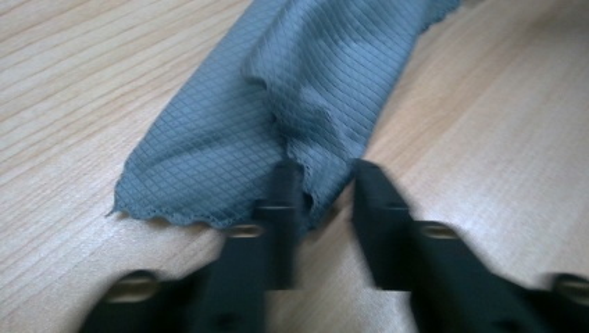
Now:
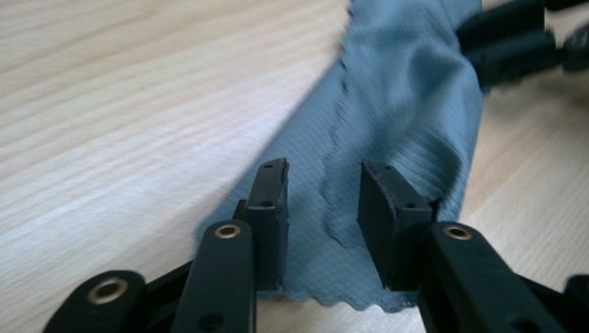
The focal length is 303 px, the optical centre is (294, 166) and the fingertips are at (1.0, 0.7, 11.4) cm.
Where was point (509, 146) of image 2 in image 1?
[474, 67]
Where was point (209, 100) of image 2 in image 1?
[143, 56]
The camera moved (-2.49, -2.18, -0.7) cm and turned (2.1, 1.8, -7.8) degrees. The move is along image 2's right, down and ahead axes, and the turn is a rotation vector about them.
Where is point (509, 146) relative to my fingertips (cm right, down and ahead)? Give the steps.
Match in image 1: (474, 67)
Lens distortion: small
Corrected for the turn = (474, 67) rotated by (-2.1, -1.8, 7.8) degrees = (470, 105)
Disparity in y = 105 - 146 = -41 px
Pixels from centre = 105 - 166 = -61 px
Depth = (focal length × move down - pixels from centre × move ahead) / disparity = (303 × (-2.18) - (-61) × (-0.7)) / (-41) = (-660.54 - 42.7) / (-41) = -703.24 / (-41) = 17.2 cm
Right of the camera = (x - centre x) × depth / focal length = (509 - 294) × 17.2 / 303 = 12.2 cm
Down from the camera = (y - centre y) × depth / focal length = (146 - 166) × 17.2 / 303 = -1.1 cm
Offset = (right, down, depth) - fingertips = (12.2, -1.1, 17.2) - (1.0, 0.7, 11.4) = (11.2, -1.8, 5.8) cm
Is that point where the fingertips would close? no
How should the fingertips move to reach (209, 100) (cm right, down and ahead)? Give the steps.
Match in image 1: (143, 56)
Lens distortion: small
Corrected for the turn = (143, 56) rotated by (-2.1, -1.8, 7.8) degrees = (149, 47)
Disparity in x = 149 - 209 = -60 px
Pixels from centre = 149 - 294 = -145 px
Depth = (focal length × move right - pixels from centre × move ahead) / disparity = (303 × (-2.49) - (-145) × (-0.7)) / (-60) = (-754.47 - 101.5) / (-60) = -855.97 / (-60) = 14.3 cm
Right of the camera = (x - centre x) × depth / focal length = (209 - 294) × 14.3 / 303 = -4.0 cm
Down from the camera = (y - centre y) × depth / focal length = (100 - 166) × 14.3 / 303 = -3.1 cm
Offset = (right, down, depth) - fingertips = (-4.0, -3.1, 14.3) - (1.0, 0.7, 11.4) = (-5.0, -3.8, 2.9) cm
Is that point where the fingertips would close? no
